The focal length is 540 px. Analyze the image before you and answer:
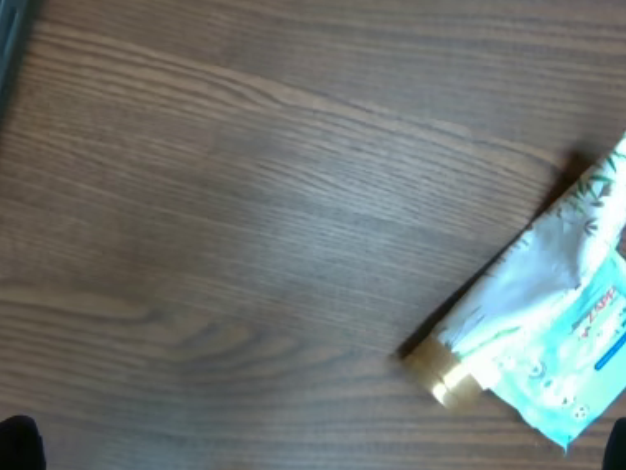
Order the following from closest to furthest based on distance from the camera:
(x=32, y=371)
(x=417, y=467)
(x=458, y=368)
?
1. (x=458, y=368)
2. (x=32, y=371)
3. (x=417, y=467)

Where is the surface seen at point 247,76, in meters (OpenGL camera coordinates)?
(-0.042, 0.102, -0.352)

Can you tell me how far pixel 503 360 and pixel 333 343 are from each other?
0.11 metres

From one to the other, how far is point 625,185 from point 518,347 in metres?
0.12

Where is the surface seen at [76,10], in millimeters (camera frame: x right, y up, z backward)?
(-149, 141, -342)

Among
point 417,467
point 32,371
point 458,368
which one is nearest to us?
point 458,368

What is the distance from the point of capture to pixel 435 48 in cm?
36.4

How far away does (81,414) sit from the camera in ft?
1.12

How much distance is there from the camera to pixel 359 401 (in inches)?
14.09

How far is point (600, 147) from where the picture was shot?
374 millimetres

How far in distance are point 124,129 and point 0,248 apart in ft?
0.35

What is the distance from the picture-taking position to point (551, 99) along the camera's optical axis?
1.217 feet

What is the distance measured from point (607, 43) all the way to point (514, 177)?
0.12 metres

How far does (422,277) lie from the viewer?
0.36 m

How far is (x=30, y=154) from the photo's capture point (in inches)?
13.36

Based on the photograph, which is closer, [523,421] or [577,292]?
[577,292]

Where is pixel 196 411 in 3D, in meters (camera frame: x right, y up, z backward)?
(-0.077, -0.116, -0.348)

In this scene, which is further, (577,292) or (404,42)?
(404,42)

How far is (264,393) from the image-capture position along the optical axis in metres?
0.35

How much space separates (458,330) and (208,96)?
21.6 centimetres

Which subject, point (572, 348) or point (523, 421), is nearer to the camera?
point (572, 348)

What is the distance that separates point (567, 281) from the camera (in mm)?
320

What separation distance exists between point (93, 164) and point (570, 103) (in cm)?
32.3
